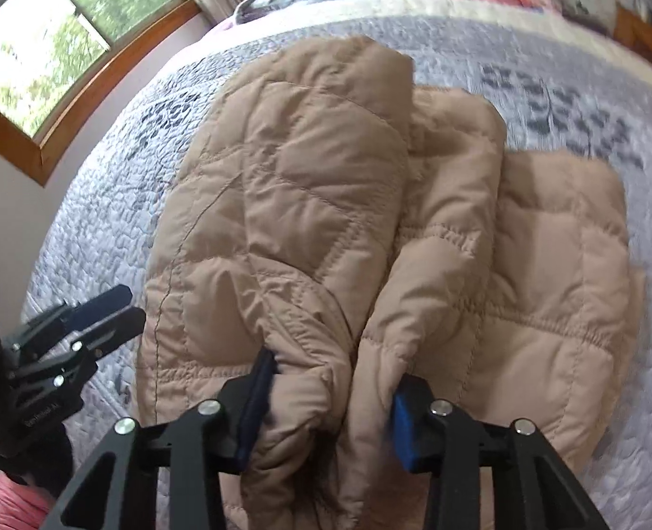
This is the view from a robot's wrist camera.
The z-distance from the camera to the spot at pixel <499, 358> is 135 mm.
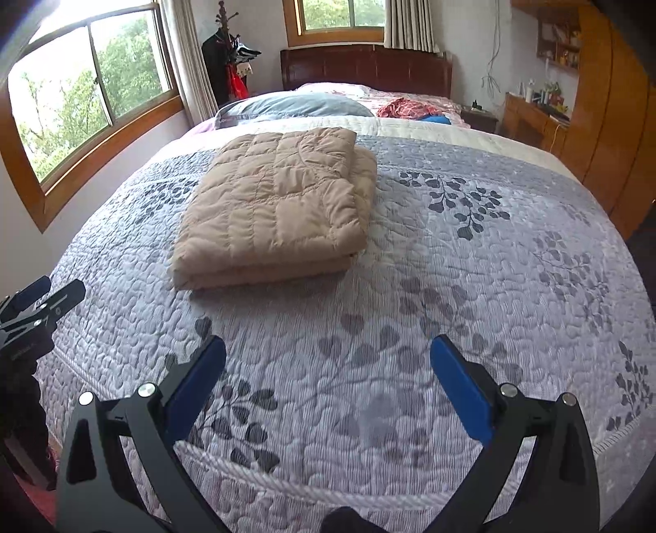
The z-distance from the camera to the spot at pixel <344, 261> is 258 mm.
